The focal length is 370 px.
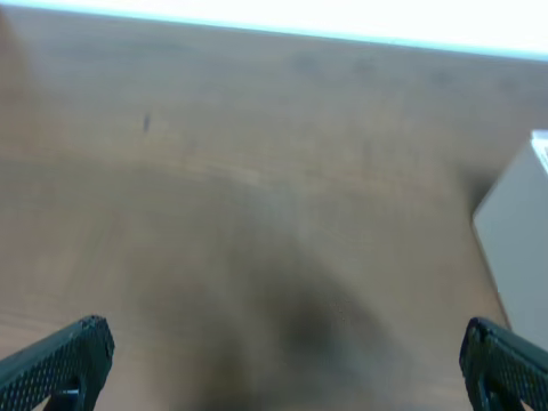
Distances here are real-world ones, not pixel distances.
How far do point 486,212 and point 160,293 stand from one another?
278mm

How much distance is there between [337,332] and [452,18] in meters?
0.498

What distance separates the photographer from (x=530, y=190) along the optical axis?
261 mm

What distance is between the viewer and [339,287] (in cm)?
29.3

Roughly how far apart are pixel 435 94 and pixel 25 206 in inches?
18.94

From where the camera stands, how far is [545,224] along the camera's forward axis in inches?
9.60

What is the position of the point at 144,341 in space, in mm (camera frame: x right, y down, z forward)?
(-91, 95, 260)

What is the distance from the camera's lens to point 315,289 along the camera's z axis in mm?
292

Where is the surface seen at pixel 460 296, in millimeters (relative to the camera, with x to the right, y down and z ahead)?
(149, 72, 291)

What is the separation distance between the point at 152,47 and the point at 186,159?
9.84 inches

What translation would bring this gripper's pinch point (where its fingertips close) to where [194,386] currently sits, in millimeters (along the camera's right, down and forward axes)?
(-53, 84, 146)

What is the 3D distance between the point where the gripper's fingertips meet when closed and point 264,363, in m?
0.174

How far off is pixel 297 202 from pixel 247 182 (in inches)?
2.16

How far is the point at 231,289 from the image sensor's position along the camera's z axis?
28.9cm

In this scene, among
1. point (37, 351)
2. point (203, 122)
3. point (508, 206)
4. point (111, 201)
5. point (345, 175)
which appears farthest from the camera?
point (203, 122)

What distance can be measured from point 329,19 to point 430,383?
507mm

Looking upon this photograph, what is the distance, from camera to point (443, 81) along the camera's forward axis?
0.501 meters

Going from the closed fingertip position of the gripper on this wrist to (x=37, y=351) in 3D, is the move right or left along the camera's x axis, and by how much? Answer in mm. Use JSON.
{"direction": "left", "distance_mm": 48}

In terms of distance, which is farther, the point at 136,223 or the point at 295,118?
the point at 295,118

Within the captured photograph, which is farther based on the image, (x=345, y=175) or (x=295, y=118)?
(x=295, y=118)

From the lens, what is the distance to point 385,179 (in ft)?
1.225

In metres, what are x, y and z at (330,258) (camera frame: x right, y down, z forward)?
(0.047, 0.044, 0.310)

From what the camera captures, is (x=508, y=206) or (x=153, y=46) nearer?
(x=508, y=206)

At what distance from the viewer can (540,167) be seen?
25.3 centimetres

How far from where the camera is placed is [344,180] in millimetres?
370

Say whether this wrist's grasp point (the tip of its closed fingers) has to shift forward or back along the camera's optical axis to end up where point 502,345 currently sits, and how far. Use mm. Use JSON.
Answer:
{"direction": "back", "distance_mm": 18}

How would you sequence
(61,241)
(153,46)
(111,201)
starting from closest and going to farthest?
(61,241) → (111,201) → (153,46)
